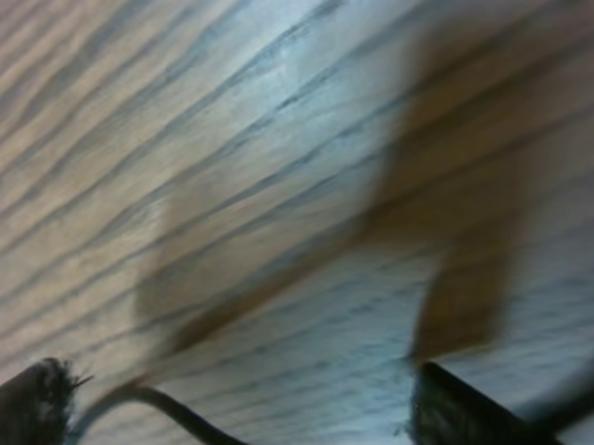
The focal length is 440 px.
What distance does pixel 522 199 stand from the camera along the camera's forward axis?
91mm

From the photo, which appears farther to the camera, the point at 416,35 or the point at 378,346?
the point at 378,346

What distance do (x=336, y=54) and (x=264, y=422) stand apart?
9.7cm

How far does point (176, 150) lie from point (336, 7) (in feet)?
0.152

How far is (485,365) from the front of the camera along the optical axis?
0.104 meters

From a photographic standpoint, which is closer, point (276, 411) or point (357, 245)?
point (357, 245)

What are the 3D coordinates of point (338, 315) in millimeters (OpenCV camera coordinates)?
(10, 22, 107)

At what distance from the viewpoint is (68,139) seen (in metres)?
0.106

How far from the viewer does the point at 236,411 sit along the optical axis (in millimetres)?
123

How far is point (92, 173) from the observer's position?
0.353 ft

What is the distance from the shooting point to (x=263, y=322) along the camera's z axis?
11.2 centimetres

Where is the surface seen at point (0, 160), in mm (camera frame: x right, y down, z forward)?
(-82, -17, 112)

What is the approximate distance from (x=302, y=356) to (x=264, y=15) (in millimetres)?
80

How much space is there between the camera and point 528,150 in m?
0.088

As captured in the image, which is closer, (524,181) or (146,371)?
(524,181)

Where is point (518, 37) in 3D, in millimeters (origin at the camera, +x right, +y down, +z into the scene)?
(39, -33, 82)

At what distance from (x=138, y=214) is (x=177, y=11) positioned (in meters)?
0.049

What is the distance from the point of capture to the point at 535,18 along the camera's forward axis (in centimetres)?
8.1

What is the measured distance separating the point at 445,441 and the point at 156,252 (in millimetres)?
77

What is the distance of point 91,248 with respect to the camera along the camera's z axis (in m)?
0.115

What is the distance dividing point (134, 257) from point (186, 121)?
40 millimetres
